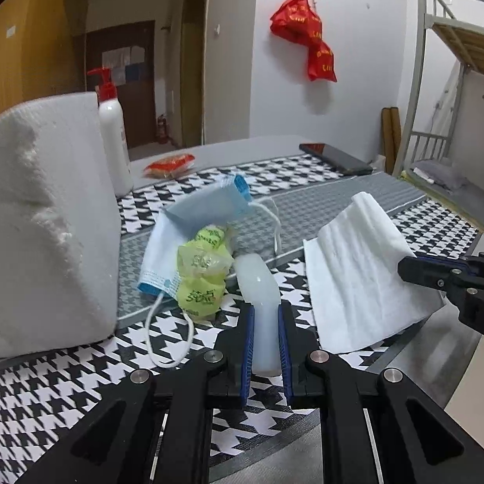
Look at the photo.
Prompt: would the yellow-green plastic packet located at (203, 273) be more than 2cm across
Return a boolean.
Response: True

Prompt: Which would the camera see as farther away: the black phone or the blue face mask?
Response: black phone

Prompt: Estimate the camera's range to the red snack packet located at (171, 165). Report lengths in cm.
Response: 34.9

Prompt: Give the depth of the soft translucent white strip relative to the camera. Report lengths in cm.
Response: 13.0

